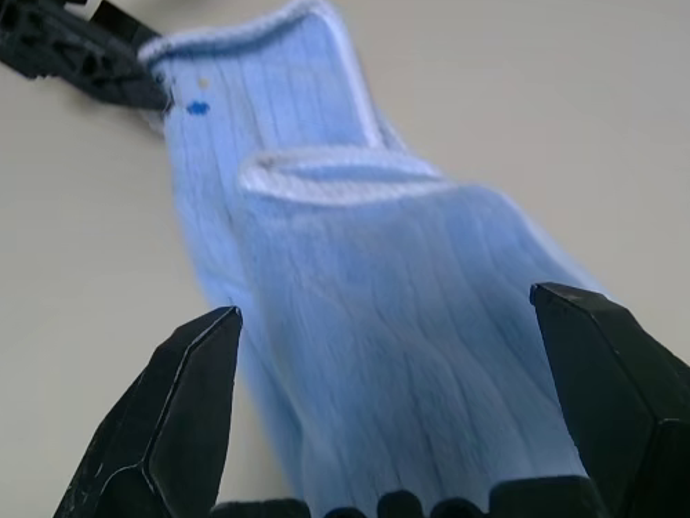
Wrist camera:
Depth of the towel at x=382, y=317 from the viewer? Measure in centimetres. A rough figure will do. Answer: 19 centimeters
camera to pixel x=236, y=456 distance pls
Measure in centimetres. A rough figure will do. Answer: 18 centimeters
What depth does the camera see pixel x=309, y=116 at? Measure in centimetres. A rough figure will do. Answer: 26 centimeters
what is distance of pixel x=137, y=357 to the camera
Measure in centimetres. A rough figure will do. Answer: 20 centimeters
